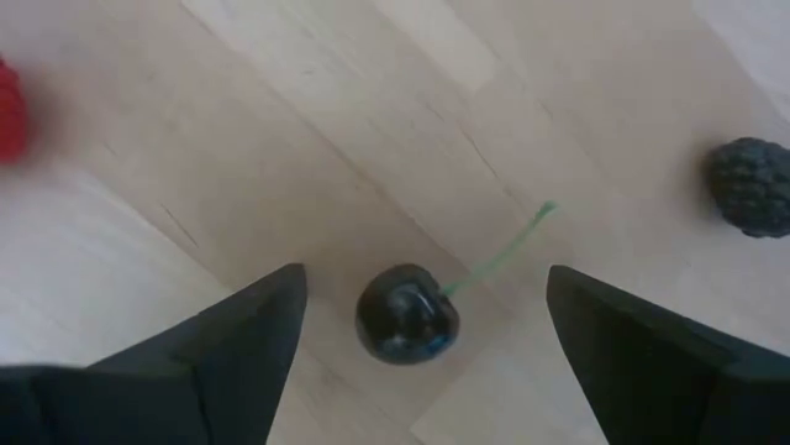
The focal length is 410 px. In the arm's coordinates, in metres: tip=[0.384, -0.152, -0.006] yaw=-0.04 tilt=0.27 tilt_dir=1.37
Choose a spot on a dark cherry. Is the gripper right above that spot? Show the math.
Dark cherry: at (407, 314)
Going straight down, the gripper lands at: (436, 292)
Gap right in the picture ~ -0.008 m
Gap up in the picture ~ -0.005 m
Picture right, in the arm's axes = (cos(yaw), sin(yaw)) = (cos(-0.04), sin(-0.04)) = (0.999, -0.040)
Picture up, in the arm's axes = (-sin(yaw), cos(yaw)) = (0.040, 0.999)
Move = gap right * picture right + gap up * picture up = -0.008 * (0.999, -0.040) + (-0.005) * (0.040, 0.999) = (-0.008, -0.005) m
Target = tip + move = (0.384, -0.152) + (-0.008, -0.005) = (0.376, -0.157) m
Length of the move = sqrt((-0.008)**2 + (-0.005)**2) = 0.009 m
Lined up (within 0.02 m)? 0.009 < 0.02, so yes
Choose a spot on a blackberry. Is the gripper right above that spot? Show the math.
Blackberry: at (752, 186)
Going straight down, the gripper lands at: (436, 292)
Gap right in the picture ~ 0.084 m
Gap up in the picture ~ 0.028 m
Picture right, in the arm's axes = (cos(yaw), sin(yaw)) = (cos(-0.04), sin(-0.04)) = (0.999, -0.040)
Picture up, in the arm's axes = (-sin(yaw), cos(yaw)) = (0.040, 0.999)
Move = gap right * picture right + gap up * picture up = 0.084 * (0.999, -0.040) + 0.028 * (0.040, 0.999) = (0.085, 0.025) m
Target = tip + move = (0.384, -0.152) + (0.085, 0.025) = (0.469, -0.127) m
Length of the move = sqrt(0.085**2 + 0.025**2) = 0.089 m
Lined up (within 0.02 m)? 0.089 >= 0.02, so no
